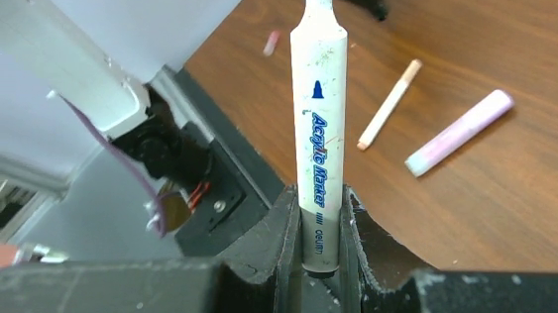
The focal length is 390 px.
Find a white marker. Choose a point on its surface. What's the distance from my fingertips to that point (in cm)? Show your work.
Where the fingertips would meet: at (321, 194), depth ≈ 14.9 cm
White marker: at (499, 101), depth ≈ 37.4 cm
Forward = object depth − fingertip depth = 37.4 − 14.9 = 22.5 cm
Right of the fingertips ≈ 16.9 cm
Down from the fingertips ≈ -6.2 cm
Distance = √(forward² + right² + down²) = √(22.5² + 16.9² + (-6.2)²) = 28.8 cm
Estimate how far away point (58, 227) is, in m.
0.686
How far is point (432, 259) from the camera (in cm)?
35.9
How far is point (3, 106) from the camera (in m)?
0.632
